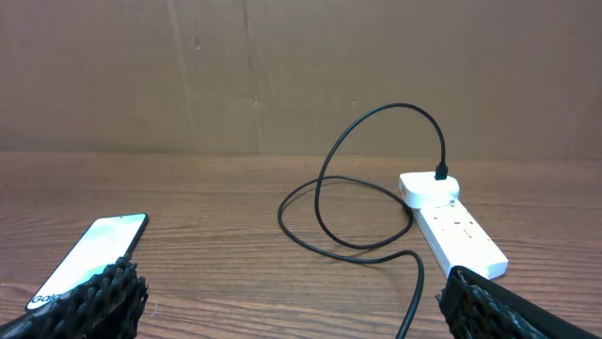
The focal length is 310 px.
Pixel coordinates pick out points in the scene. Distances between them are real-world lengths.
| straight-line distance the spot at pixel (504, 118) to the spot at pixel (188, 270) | 58 cm |
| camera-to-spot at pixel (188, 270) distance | 35 cm |
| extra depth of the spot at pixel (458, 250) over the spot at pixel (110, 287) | 25 cm |
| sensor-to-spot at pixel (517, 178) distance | 51 cm |
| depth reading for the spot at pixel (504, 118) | 55 cm |
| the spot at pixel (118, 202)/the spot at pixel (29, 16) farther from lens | The spot at pixel (29, 16) |
